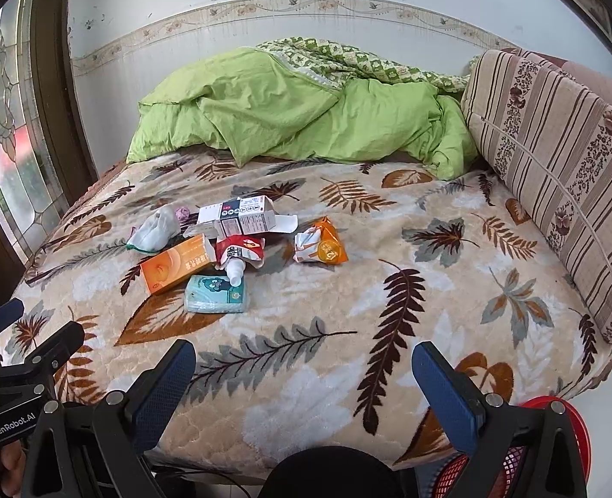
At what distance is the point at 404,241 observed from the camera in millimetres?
421

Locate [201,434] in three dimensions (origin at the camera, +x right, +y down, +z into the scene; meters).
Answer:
(-0.107, 0.187, 0.204)

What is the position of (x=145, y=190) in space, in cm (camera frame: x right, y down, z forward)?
(-41.0, -15.5, 57.6)

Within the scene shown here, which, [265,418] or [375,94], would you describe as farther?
[375,94]

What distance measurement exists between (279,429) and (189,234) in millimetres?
323

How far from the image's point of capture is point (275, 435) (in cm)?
20.8

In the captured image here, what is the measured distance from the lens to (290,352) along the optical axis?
0.883 feet

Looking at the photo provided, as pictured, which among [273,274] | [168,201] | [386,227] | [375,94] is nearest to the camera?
[273,274]

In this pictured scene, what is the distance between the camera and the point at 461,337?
269 mm

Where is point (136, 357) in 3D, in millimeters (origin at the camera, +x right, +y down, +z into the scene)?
(-203, 127, 249)

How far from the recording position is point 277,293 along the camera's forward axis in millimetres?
338

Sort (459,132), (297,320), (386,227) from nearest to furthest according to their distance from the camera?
(297,320) → (386,227) → (459,132)

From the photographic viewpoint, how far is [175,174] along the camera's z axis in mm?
633

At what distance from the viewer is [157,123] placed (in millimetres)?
670

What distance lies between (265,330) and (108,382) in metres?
0.214

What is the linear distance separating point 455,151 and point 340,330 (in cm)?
59.3

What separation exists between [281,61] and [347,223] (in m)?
0.565

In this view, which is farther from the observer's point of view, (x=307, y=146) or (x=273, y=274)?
(x=307, y=146)

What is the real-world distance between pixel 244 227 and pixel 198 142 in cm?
42.0

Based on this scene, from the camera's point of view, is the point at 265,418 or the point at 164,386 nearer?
the point at 164,386

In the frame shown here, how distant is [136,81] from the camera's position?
0.782m

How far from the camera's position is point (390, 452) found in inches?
7.82

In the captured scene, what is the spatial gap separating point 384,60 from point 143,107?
86.3 cm
